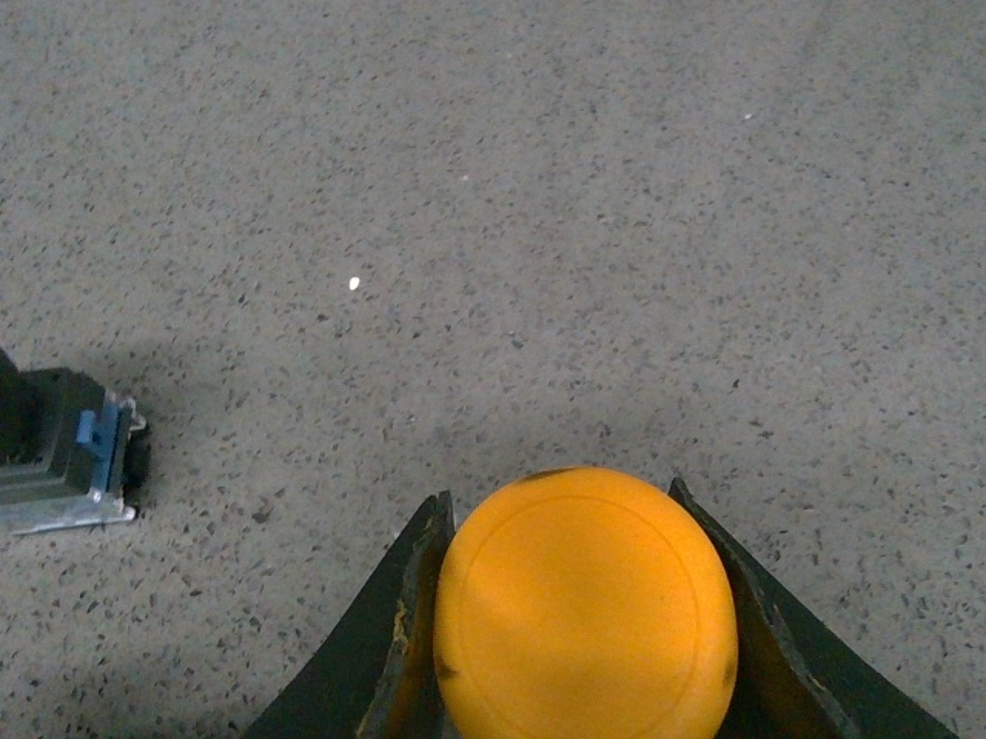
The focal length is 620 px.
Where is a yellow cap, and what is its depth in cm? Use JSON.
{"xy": [587, 616], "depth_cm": 7.2}
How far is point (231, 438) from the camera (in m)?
0.17
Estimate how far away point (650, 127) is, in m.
0.25
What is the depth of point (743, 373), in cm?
19.4
